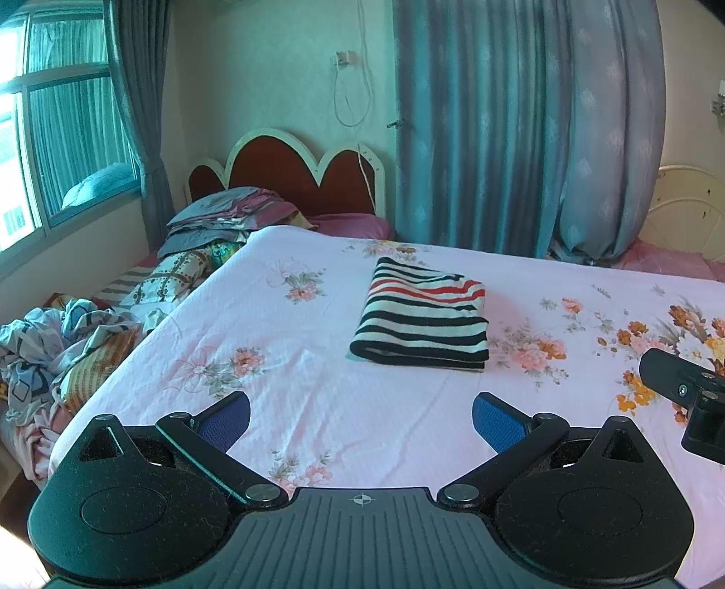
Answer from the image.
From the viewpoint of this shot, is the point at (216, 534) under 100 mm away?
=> Yes
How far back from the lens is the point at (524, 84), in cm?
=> Depth: 128.8 cm.
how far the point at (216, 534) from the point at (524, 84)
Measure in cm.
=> Estimated: 193.0 cm.
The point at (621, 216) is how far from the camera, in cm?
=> About 137.4 cm from the camera.
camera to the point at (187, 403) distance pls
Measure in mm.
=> I'd say 468 mm.
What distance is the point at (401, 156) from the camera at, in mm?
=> Close to 1678 mm.
